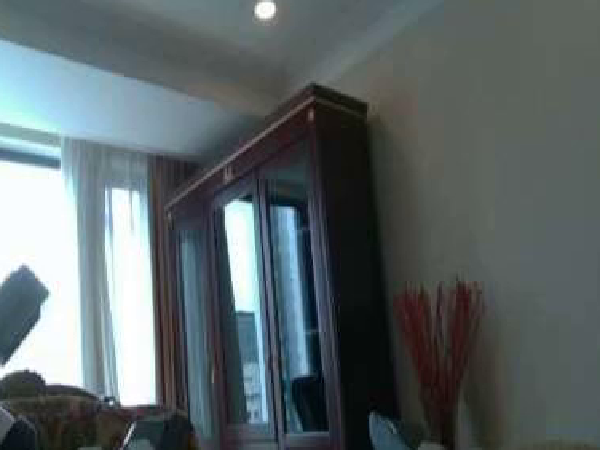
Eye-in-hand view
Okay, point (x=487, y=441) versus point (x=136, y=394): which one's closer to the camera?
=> point (x=487, y=441)
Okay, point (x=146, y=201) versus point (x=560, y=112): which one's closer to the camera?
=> point (x=560, y=112)
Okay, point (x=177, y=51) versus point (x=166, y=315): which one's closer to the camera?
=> point (x=177, y=51)
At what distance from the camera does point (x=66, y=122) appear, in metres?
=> about 3.17 m
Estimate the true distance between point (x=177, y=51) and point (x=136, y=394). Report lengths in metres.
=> about 1.80 m
